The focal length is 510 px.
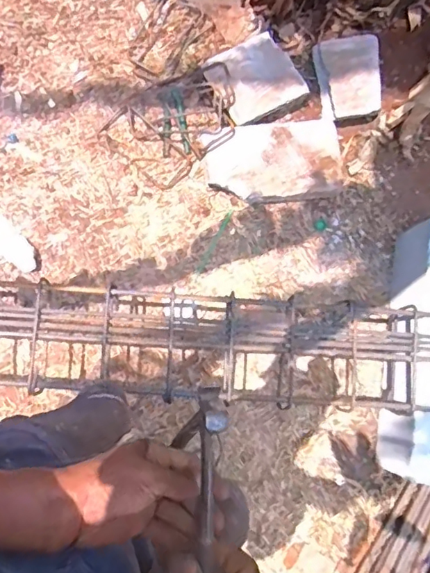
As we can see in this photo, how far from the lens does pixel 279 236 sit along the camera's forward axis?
1.309 metres

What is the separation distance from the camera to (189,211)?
1.313m

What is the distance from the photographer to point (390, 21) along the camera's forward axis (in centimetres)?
124.1

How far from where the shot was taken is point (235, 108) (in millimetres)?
1277

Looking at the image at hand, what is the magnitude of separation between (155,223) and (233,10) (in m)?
0.597

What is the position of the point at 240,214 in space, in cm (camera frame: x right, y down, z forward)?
(6.5, -18.3, 130.6)

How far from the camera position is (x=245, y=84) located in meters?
1.261

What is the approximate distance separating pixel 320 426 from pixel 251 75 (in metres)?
0.879

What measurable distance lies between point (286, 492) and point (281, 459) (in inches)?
2.91

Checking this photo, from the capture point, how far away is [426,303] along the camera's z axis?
119.9cm

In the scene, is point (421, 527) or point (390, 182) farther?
point (390, 182)

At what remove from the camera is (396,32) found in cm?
124.7

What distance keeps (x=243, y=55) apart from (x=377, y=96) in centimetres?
34.4

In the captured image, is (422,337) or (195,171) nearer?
(422,337)

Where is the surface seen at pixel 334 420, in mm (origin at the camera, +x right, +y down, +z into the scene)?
(291, 327, 1270)

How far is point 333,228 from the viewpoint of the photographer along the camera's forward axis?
51.50 inches

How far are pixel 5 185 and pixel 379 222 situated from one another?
95.2 centimetres

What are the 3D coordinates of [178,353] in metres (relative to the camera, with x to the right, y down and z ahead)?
(-0.091, 0.165, 1.264)

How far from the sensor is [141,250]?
4.211 feet

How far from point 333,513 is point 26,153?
1157 mm

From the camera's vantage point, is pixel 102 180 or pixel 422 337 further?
pixel 102 180
